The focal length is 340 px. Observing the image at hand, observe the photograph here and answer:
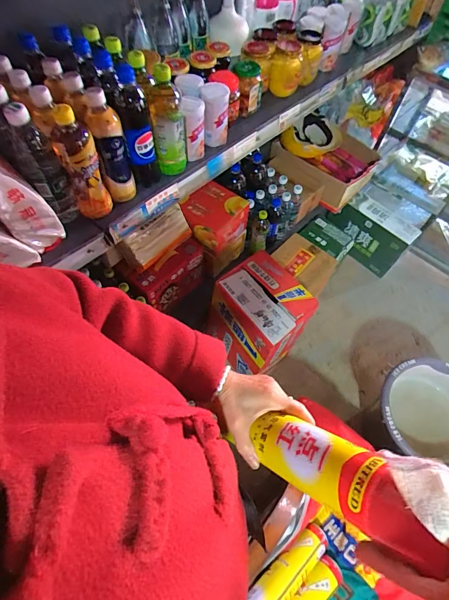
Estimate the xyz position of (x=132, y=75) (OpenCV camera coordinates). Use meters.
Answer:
(-0.160, -0.390, 0.598)

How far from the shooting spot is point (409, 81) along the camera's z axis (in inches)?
52.82

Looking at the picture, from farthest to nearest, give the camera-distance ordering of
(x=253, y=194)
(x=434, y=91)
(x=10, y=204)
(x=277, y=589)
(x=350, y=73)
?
(x=434, y=91) → (x=253, y=194) → (x=350, y=73) → (x=277, y=589) → (x=10, y=204)

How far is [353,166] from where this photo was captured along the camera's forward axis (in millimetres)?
1565

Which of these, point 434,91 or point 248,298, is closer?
point 248,298

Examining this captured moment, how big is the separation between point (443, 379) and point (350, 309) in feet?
1.681

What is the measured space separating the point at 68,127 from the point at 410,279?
66.34 inches

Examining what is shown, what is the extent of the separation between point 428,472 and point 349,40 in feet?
4.353

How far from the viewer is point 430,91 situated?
1694 millimetres

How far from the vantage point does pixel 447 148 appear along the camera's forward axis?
72.43 inches

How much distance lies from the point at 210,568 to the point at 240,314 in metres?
0.898

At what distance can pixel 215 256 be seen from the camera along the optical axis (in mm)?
1213

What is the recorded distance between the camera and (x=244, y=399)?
1.348 ft

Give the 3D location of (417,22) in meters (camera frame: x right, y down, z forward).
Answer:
(0.714, -1.026, 1.275)

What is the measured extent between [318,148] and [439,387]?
1035mm

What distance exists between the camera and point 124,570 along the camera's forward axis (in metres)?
0.180

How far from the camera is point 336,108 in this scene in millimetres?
1591

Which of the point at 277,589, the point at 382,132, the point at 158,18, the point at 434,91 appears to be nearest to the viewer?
the point at 277,589

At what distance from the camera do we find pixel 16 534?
5.55 inches

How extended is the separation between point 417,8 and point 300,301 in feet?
3.803

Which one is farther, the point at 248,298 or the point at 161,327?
the point at 248,298

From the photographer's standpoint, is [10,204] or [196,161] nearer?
[10,204]

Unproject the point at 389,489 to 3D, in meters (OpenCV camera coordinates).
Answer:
(0.134, 0.153, 0.279)
